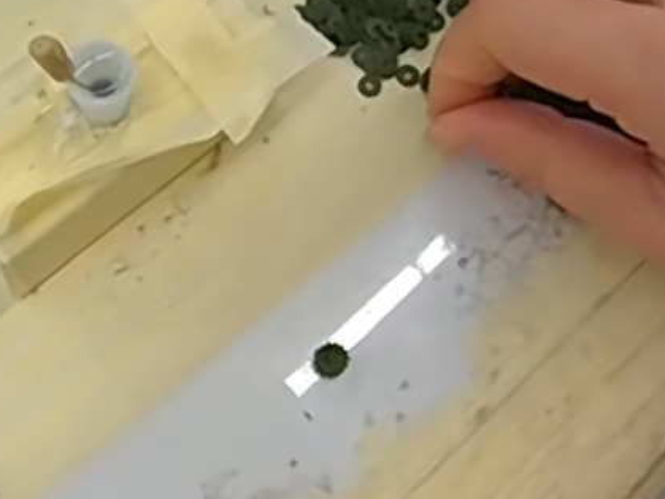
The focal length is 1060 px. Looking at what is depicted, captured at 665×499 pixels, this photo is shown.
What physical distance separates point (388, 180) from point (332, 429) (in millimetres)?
61

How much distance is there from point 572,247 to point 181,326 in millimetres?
96

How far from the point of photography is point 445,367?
254 mm

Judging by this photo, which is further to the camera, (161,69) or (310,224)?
(310,224)

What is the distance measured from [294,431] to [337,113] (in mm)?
78

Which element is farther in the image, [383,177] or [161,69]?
[383,177]

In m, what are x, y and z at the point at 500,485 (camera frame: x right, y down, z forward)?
(0.037, 0.052, 0.249)

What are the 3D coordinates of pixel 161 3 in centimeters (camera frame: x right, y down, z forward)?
(-3.8, -5.5, 23.1)

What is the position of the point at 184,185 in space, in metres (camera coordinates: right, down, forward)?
(-0.036, -0.016, 0.255)

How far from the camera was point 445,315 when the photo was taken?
25.8 cm

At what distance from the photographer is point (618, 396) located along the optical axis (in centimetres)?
25.9

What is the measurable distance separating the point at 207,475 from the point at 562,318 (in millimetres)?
91

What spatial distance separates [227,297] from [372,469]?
50mm

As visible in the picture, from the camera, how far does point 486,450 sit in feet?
0.824

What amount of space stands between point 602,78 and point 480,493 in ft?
0.314

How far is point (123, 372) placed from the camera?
0.801 feet

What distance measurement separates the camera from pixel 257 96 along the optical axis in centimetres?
22.6

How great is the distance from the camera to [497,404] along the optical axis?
10.00 inches

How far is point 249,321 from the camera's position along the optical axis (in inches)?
9.89

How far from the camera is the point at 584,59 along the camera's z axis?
0.701ft
